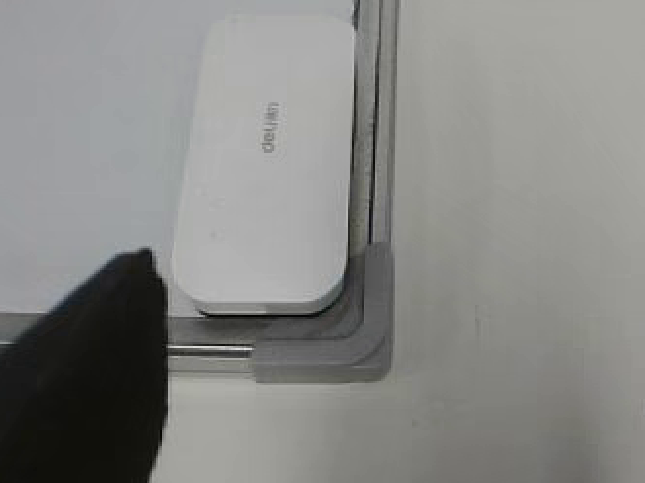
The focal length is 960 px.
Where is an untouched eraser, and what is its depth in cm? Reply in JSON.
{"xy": [266, 173], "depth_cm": 34.9}
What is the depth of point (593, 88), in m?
0.41
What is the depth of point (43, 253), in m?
0.35
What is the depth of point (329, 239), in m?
0.33
